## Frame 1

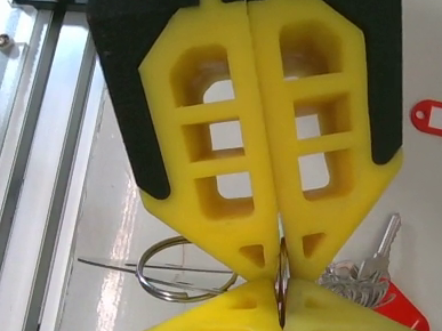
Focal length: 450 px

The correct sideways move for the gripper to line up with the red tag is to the right.
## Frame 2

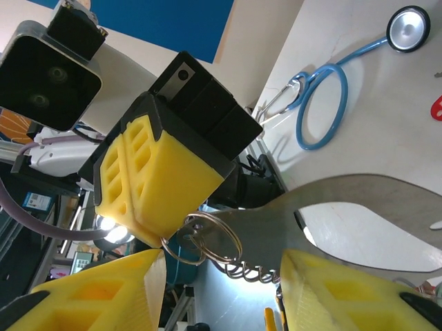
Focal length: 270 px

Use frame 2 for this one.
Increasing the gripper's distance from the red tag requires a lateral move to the left.
